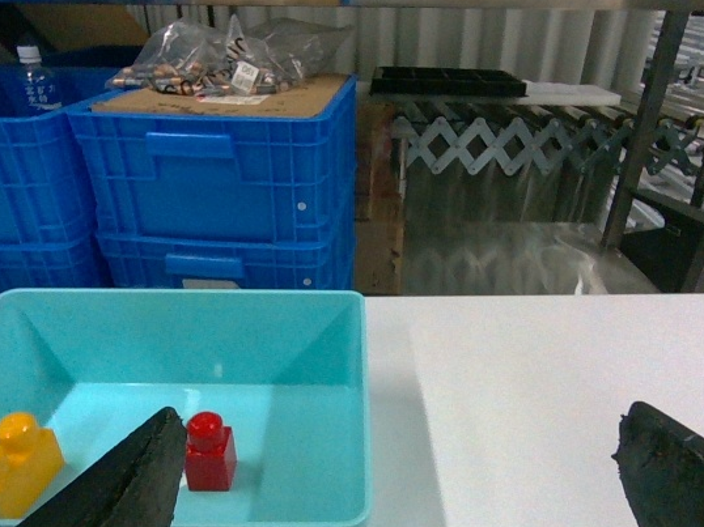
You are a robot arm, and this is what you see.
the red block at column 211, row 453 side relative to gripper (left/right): left
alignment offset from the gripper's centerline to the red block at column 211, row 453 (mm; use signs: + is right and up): [-110, -207]
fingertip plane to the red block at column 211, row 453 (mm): 189
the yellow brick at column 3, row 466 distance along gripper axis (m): 0.16
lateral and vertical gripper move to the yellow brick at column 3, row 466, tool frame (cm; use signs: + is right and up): [-24, -19]
